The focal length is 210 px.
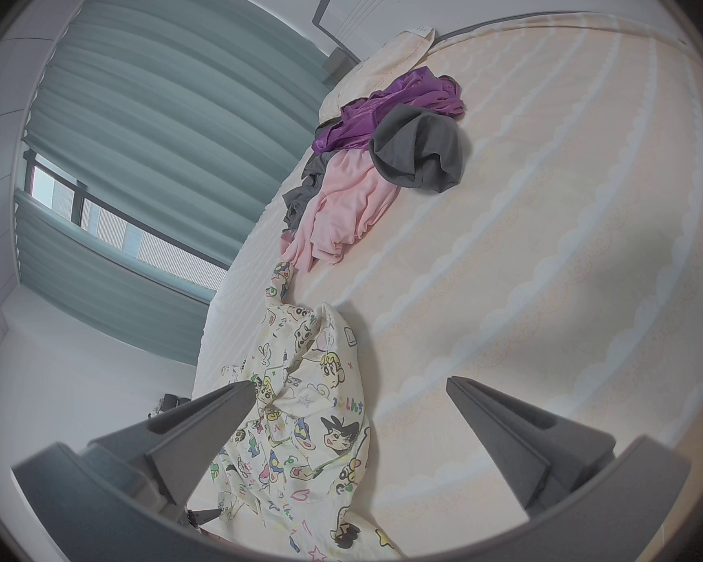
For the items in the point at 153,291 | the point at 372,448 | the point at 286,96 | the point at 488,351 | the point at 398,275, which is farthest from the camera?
the point at 153,291

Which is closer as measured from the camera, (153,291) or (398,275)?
(398,275)

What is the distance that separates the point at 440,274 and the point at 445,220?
0.065 meters

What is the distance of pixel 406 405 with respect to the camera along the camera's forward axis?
0.545 ft

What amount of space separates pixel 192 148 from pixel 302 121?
2.554 ft

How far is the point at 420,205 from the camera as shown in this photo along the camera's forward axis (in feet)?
0.832

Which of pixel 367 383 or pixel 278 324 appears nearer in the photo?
pixel 367 383

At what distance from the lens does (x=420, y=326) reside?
0.622 feet

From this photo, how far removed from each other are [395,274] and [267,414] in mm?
297

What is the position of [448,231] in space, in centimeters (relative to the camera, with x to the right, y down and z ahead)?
(10.2, -5.1, 20.8)

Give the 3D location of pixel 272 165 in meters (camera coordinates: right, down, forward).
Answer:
(-0.554, -0.809, 1.302)

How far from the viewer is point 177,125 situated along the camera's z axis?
90.6 centimetres

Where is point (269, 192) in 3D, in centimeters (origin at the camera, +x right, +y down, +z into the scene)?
(-59.3, -64.9, 140.2)

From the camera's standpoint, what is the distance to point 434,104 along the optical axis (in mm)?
247

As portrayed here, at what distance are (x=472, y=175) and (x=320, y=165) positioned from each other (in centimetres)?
27.3

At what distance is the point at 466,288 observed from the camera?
0.170 m

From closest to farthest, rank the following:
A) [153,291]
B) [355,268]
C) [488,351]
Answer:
[488,351] → [355,268] → [153,291]

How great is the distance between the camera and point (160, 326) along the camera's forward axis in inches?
67.65

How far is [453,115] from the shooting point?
26.3cm

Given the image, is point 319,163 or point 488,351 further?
point 319,163

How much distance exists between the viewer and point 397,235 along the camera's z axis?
265 millimetres

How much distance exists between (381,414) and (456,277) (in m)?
0.145

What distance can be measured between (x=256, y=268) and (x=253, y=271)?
0.039 m
